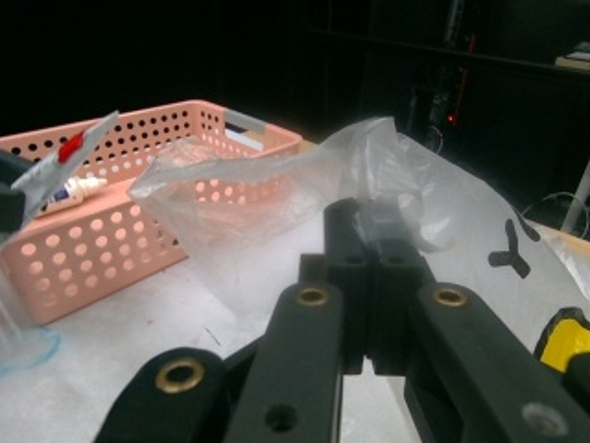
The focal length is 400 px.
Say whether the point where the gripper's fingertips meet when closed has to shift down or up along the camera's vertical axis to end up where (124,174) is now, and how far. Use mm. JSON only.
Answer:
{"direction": "up", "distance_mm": 65}

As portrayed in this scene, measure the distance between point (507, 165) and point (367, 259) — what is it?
6.125 ft

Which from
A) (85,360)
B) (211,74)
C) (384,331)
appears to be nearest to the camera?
(384,331)

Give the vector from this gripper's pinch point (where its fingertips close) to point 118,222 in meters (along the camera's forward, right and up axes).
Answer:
(0.208, -0.152, 0.006)

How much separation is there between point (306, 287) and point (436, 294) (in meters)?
0.024

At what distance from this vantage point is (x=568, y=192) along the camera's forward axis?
1.480 m

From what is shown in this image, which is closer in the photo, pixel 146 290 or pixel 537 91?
pixel 146 290

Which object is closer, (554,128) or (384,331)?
(384,331)

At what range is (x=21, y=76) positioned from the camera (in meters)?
0.930

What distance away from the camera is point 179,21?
1168 millimetres

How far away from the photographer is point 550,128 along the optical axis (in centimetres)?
149.0

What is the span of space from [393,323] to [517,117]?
5.989 feet

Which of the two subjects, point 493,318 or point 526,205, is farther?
point 526,205

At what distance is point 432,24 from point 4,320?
1.896 metres

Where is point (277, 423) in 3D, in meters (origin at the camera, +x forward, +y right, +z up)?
(0.049, -0.002, -0.025)

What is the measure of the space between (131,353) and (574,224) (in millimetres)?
1661

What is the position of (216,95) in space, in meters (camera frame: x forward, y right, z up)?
(1.351, -0.257, 0.419)

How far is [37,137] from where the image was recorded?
44.2 centimetres

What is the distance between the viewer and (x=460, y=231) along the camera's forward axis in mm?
131

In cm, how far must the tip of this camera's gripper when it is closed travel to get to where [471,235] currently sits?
4.6

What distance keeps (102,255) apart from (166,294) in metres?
0.058

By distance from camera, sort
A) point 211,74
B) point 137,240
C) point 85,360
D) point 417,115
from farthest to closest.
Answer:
point 417,115 > point 211,74 > point 137,240 > point 85,360

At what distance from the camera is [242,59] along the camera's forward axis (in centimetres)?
135.9

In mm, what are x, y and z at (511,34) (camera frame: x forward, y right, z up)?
(1628, 920, 796)

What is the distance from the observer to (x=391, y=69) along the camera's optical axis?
5.358 feet

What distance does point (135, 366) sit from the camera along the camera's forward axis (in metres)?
0.281

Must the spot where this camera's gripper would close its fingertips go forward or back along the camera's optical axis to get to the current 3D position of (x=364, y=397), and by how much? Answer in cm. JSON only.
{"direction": "forward", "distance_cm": 13.7}
